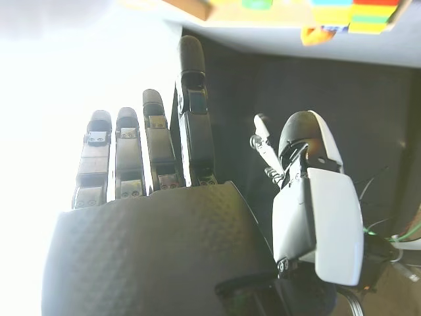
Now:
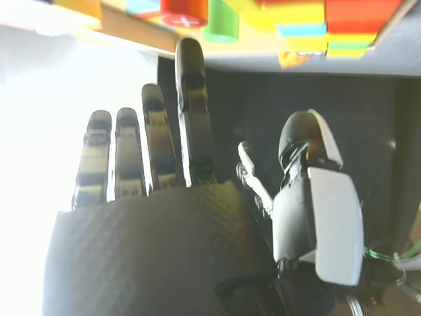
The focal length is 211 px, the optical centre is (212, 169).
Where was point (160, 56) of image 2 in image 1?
[184, 28]
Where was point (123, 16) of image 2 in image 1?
out of view
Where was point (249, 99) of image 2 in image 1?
[265, 80]
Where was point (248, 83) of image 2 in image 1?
[265, 64]
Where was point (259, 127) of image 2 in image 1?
[272, 109]
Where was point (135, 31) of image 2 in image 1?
out of view
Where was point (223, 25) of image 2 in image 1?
out of view
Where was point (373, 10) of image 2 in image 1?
out of view
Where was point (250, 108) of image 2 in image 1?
[266, 89]
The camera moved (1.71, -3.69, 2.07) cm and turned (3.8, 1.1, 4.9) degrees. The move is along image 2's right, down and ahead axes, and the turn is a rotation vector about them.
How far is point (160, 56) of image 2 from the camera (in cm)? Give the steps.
Same point in image 1: (184, 28)
Lens distortion: too large to triangulate
Depth by eye ≈ 51.4 cm
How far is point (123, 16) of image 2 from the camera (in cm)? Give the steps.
Same point in image 1: out of view, so can't triangulate
Depth by eye ≈ 20.8 cm
